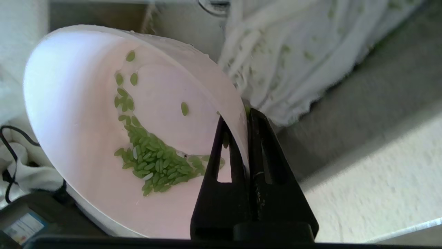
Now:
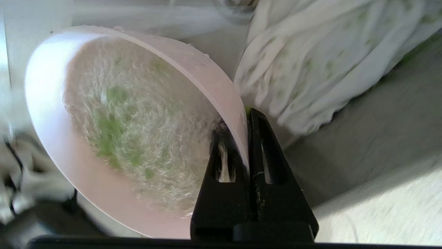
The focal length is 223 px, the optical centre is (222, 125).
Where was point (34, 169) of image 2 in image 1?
[28, 163]
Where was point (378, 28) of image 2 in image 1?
[348, 16]
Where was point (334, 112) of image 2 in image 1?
[312, 102]
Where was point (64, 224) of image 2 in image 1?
[54, 214]
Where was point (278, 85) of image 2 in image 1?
[257, 76]
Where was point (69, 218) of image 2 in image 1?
[59, 208]
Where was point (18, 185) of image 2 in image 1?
[13, 178]
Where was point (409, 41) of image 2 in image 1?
[378, 27]
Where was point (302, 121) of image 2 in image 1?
[283, 112]
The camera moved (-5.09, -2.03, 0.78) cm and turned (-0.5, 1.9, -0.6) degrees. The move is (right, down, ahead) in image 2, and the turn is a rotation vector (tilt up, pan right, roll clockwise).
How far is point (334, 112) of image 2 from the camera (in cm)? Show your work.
Match in image 1: (312, 102)
Lens distortion: small
Without the rotation = (312, 102) rotated by (0.5, -1.9, 0.6) degrees = (304, 101)
Parallax in x = 304 − 334 = -30 px
Pixels from centre = 304 − 222 = 82 px
Depth = (focal length × move right − pixels from centre × move ahead) ÷ parallax = (223 × (-5.09) − 82 × 0.78) ÷ (-30) = (-1135.07 − 63.96) ÷ (-30) = -1199.03 ÷ (-30) = 40.0 cm
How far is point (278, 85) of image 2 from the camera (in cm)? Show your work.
Match in image 1: (257, 76)
Lens distortion: small
Without the rotation = (257, 76) rotated by (0.5, -1.9, 0.6) degrees = (250, 75)
Parallax in x = 250 − 278 = -28 px
Pixels from centre = 250 − 222 = 28 px
Depth = (focal length × move right − pixels from centre × move ahead) ÷ parallax = (223 × (-5.09) − 28 × 0.78) ÷ (-28) = (-1135.07 − 21.84) ÷ (-28) = -1156.91 ÷ (-28) = 41.3 cm
